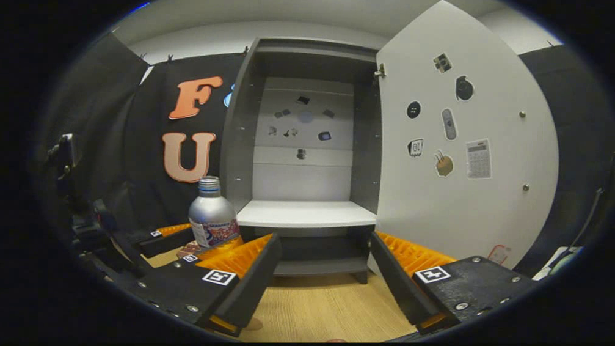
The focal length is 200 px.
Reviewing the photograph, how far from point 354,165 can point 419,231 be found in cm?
46.1

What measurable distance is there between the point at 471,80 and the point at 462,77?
2.0 centimetres

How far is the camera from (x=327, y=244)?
75.7cm

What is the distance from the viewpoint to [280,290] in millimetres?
548

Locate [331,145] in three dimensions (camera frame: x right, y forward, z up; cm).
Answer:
(9.3, 75.0, 12.3)

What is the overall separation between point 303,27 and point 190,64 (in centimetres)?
124.3

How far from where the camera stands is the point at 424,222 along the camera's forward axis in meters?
0.282

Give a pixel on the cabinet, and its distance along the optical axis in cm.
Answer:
[236, 137], 44.4 cm

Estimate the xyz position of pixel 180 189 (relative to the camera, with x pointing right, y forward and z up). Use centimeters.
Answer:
(-65.5, 84.3, -10.8)

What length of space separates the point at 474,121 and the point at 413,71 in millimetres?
204

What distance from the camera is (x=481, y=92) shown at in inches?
5.82

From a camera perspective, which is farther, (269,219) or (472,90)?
(269,219)

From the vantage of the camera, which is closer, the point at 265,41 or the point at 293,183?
the point at 265,41

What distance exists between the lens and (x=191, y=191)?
0.853m

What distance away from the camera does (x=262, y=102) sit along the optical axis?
0.703 meters

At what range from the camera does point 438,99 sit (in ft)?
0.783

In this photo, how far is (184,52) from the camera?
1.119 m

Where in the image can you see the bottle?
(212,220)

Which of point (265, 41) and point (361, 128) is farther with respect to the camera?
point (361, 128)
